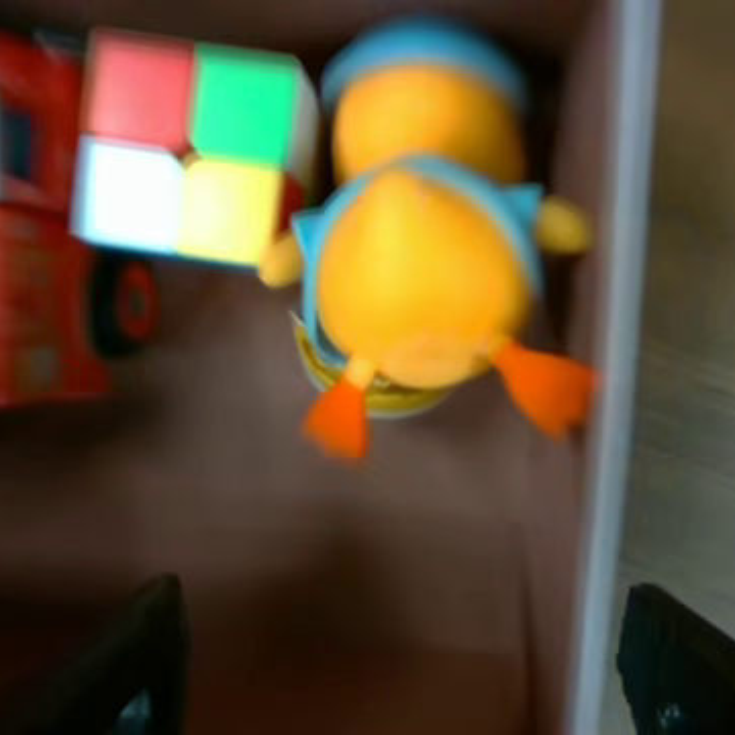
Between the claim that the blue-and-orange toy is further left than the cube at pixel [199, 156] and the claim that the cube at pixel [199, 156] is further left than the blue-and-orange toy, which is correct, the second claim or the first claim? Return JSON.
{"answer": "the second claim"}
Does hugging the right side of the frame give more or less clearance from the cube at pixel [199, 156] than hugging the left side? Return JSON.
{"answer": "more"}
